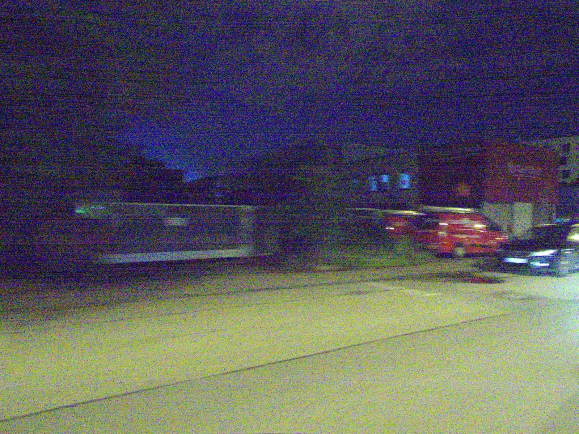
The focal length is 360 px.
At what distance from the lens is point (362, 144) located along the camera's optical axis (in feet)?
130

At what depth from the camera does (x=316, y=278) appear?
345 inches

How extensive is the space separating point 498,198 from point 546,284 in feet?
67.0

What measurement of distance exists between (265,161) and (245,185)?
7.34 m

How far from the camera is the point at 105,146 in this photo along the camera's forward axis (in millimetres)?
9487

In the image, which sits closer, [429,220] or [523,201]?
[429,220]

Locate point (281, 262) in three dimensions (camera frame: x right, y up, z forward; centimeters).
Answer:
(-26, -135, 1098)

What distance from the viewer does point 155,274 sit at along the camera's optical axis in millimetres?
8696

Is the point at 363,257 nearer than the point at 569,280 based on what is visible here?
No

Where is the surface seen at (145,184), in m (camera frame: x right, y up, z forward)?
(-12.39, 2.66, 30.18)

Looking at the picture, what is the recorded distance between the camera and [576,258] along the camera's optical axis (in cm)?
1148

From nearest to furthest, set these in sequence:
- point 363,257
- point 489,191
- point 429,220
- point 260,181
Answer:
point 363,257 → point 429,220 → point 489,191 → point 260,181

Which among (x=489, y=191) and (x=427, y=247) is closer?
(x=427, y=247)

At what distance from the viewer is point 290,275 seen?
903 centimetres

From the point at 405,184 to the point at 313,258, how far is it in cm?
2231

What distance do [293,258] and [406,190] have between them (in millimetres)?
21940

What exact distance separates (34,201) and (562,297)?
36.0 ft

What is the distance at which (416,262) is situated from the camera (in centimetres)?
1211

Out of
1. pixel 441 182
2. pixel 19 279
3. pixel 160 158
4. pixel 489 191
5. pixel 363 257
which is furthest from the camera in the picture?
pixel 160 158

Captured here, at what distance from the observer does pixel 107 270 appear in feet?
30.2

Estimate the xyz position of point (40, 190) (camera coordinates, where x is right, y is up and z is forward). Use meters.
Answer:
(-5.39, 0.56, 7.53)

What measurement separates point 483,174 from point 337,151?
60.1ft

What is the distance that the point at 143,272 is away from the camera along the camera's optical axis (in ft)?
29.7
